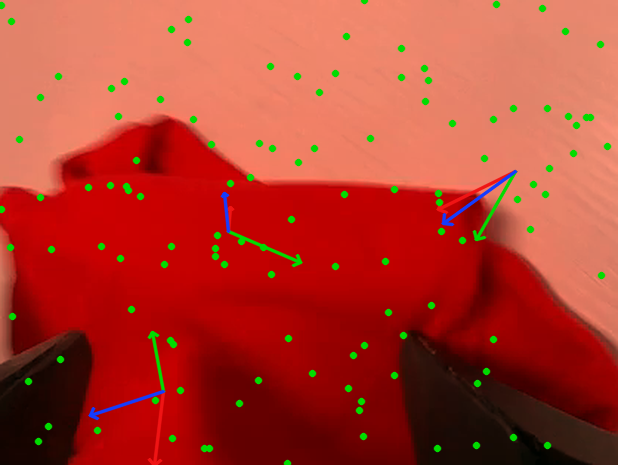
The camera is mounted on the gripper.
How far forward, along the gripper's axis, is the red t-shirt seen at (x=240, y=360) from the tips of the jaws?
~11 millimetres
